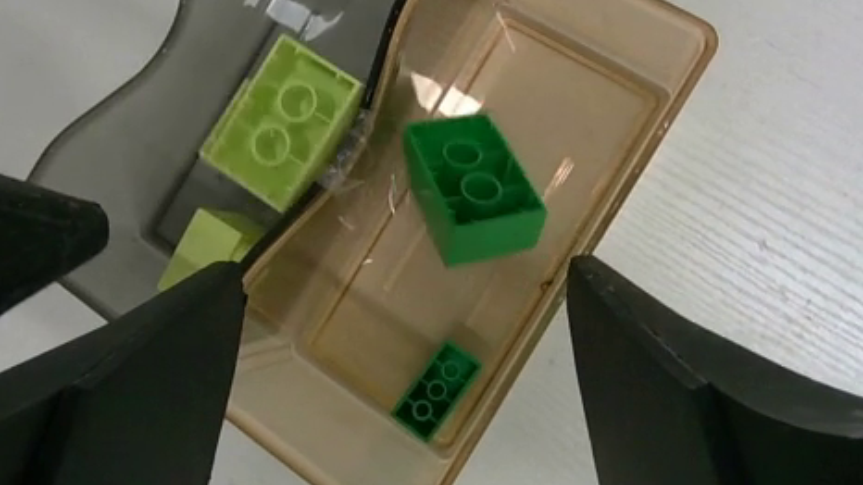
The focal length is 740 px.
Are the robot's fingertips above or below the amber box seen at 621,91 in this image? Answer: Below
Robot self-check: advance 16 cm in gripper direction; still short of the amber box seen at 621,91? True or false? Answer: False
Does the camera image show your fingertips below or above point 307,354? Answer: Above
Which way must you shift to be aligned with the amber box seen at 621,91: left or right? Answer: Right
